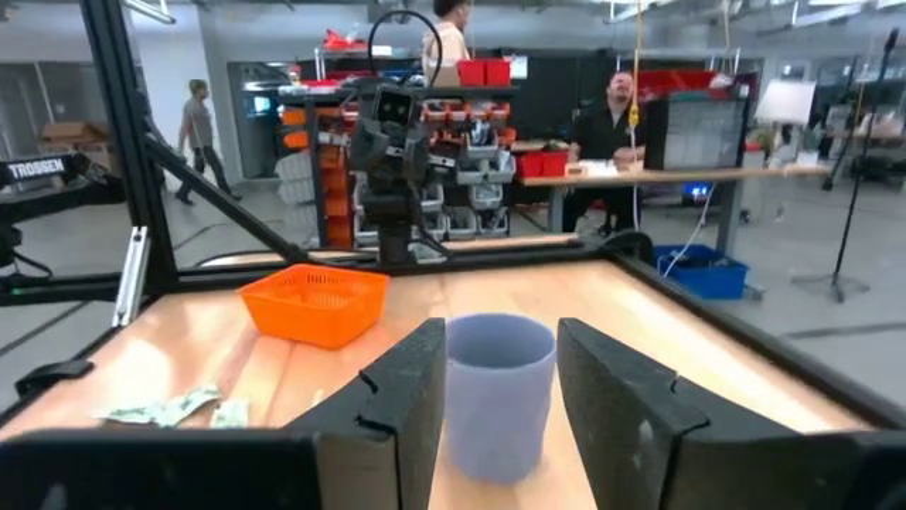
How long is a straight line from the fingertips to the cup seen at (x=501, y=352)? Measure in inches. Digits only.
10.2

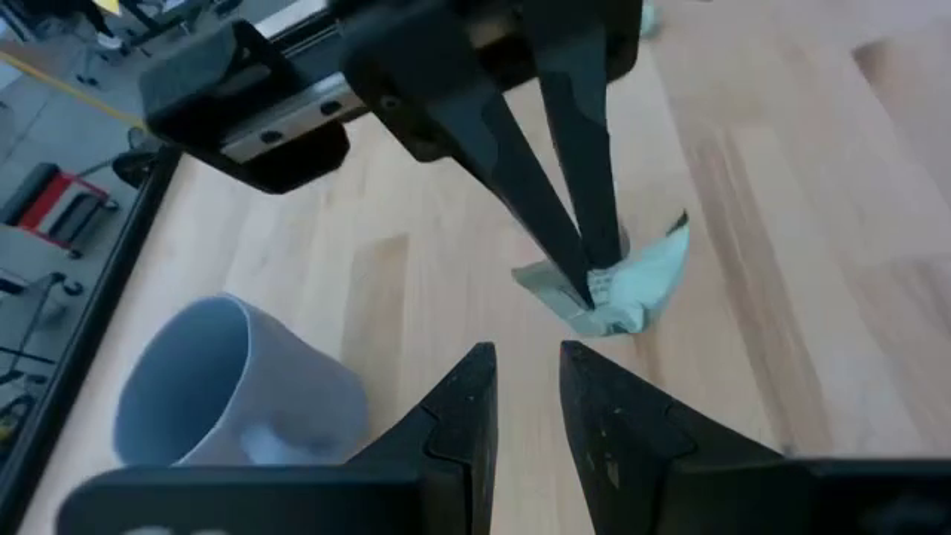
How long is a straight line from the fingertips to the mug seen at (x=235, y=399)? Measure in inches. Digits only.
5.9

